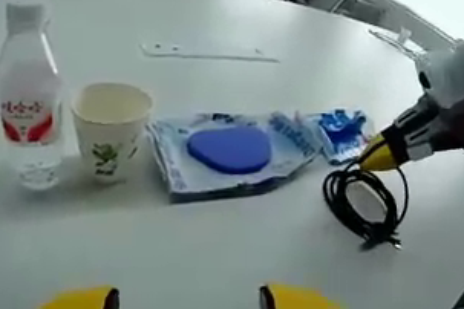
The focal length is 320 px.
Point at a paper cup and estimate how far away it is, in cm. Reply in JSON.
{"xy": [111, 112], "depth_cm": 31.0}
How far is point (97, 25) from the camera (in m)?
0.61
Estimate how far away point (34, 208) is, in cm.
26.6
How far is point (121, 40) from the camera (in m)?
0.57
